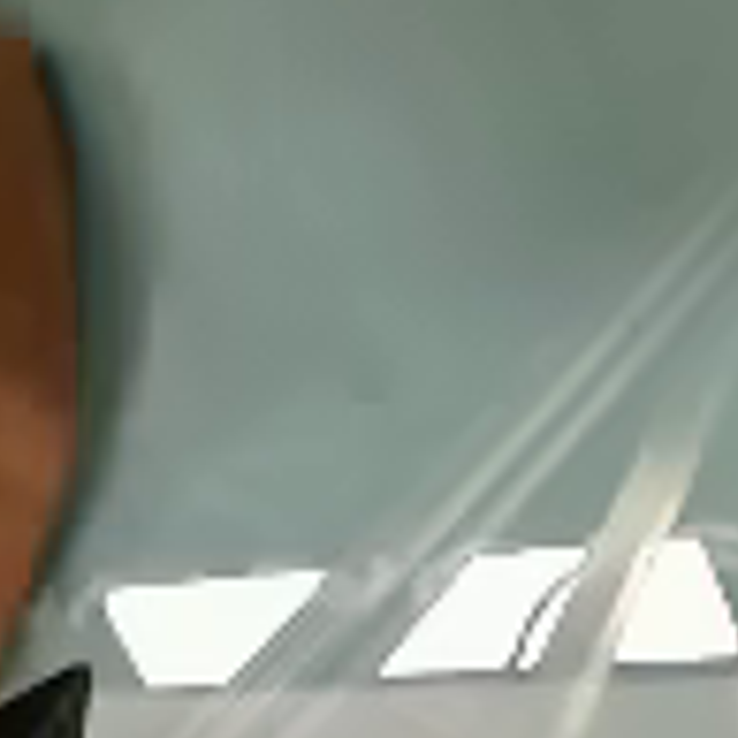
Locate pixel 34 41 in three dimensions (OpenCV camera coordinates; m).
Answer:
(-0.047, -0.046, 0.249)

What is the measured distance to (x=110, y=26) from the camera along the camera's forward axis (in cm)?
24.1

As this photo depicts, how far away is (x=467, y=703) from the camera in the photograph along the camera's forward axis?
0.889 ft

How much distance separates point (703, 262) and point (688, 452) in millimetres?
28

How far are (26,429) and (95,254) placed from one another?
38 millimetres

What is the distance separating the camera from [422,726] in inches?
10.97

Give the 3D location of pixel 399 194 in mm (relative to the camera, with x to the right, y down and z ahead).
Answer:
(4, -23, 230)

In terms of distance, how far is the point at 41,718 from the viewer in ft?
0.580

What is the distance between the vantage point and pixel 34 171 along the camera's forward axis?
0.847 ft

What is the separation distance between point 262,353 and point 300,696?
2.60 inches

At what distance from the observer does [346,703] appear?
0.285 m

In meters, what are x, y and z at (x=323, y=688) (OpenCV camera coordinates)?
(-0.007, 0.052, 0.286)

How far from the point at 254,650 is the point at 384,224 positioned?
0.294 feet

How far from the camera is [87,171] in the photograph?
25.6 centimetres

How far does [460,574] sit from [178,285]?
2.35 inches

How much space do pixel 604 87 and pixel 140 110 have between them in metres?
0.071

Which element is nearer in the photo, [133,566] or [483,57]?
[483,57]

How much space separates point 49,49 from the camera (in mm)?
248

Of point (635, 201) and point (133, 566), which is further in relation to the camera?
point (133, 566)

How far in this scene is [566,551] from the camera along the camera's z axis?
246 mm
